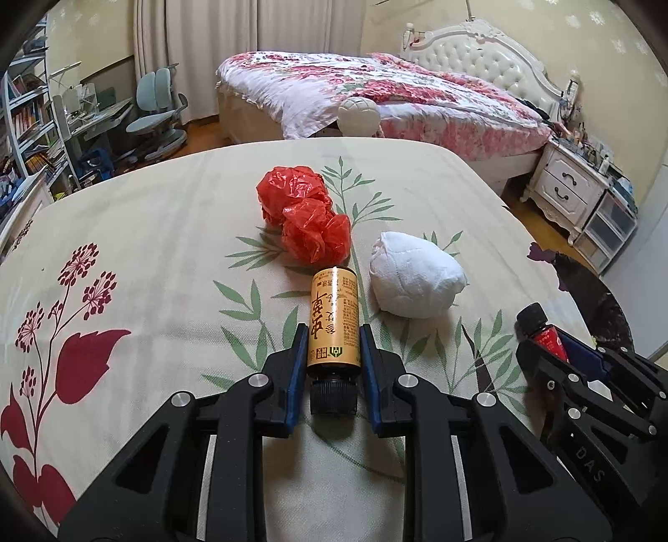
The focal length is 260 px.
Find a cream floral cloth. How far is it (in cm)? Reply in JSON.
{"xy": [151, 284], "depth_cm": 14.2}
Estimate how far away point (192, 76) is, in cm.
170.9
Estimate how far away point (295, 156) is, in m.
0.262
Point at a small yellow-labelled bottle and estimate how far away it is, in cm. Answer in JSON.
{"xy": [332, 365], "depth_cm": 9.9}
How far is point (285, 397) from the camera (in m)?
0.072
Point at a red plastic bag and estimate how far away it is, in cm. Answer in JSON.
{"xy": [284, 187], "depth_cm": 14.4}
